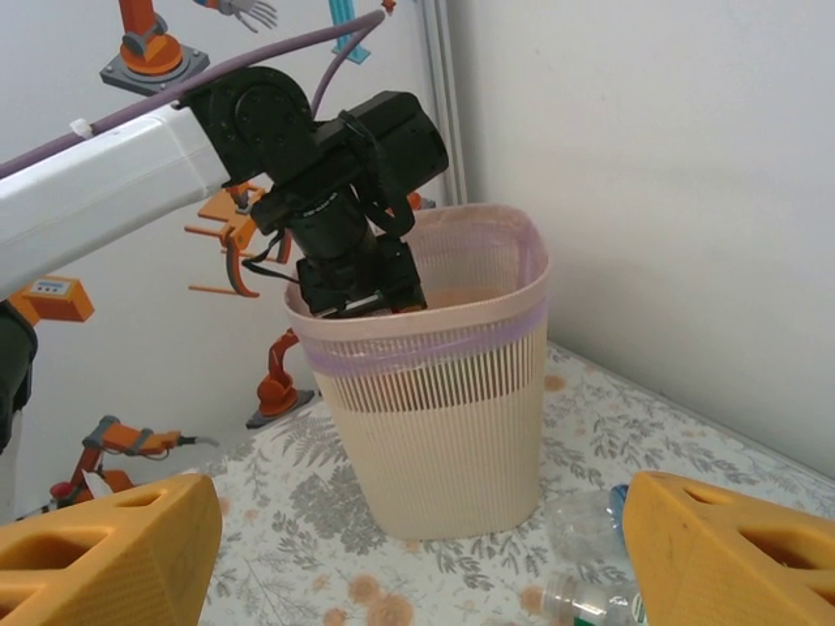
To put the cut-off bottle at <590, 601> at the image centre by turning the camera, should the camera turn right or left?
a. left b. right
b. right
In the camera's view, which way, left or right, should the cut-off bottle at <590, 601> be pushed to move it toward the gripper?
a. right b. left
b. left
